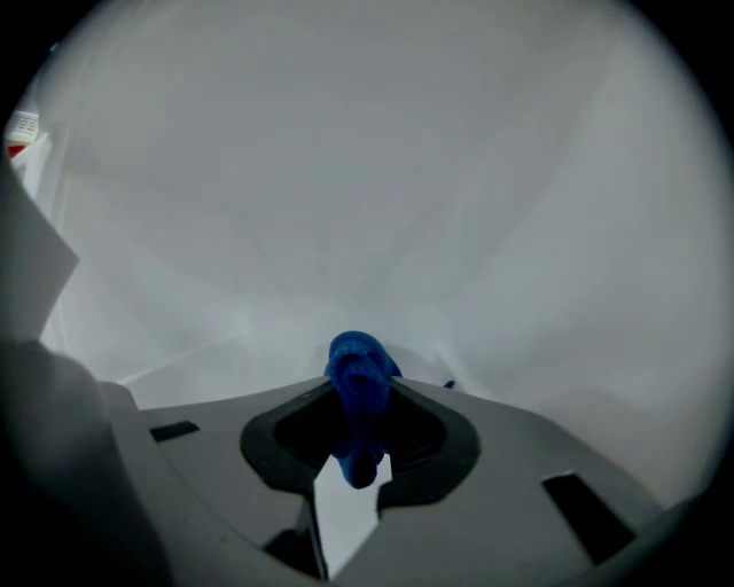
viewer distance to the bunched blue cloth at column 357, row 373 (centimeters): 8.9
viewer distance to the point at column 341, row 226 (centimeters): 13.5
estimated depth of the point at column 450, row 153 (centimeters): 11.1
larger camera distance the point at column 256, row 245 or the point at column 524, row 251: point at column 256, row 245
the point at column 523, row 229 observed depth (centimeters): 11.0
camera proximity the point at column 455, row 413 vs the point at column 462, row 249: point at column 455, row 413
